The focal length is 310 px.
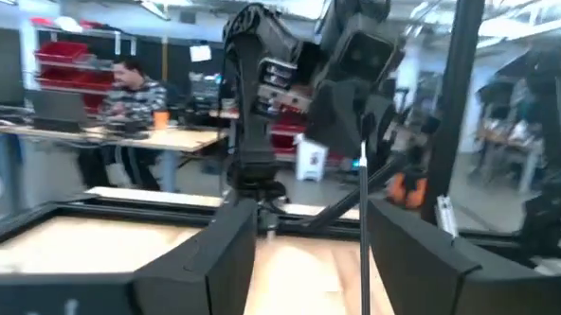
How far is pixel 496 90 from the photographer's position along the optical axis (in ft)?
12.55

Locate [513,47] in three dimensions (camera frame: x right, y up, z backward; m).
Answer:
(3.014, 1.424, -3.891)

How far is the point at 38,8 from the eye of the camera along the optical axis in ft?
13.34

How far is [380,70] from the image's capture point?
28.5 cm

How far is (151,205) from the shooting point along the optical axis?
0.65 m

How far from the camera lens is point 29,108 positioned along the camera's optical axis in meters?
1.93

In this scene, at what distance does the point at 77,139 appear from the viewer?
1.78 m

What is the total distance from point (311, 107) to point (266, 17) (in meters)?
0.29

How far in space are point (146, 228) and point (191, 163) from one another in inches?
70.13

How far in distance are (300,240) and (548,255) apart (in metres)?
0.49

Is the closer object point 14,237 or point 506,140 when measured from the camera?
point 14,237

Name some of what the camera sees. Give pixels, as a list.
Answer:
- brush [362, 229]

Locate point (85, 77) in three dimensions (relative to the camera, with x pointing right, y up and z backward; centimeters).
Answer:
(-243.4, 100.5, -386.6)

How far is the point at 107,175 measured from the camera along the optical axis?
80.78 inches

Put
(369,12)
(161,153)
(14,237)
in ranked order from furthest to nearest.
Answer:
(161,153) > (14,237) > (369,12)

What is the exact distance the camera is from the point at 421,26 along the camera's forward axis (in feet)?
13.00

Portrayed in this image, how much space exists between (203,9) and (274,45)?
4164mm

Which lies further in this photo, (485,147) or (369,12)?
(485,147)
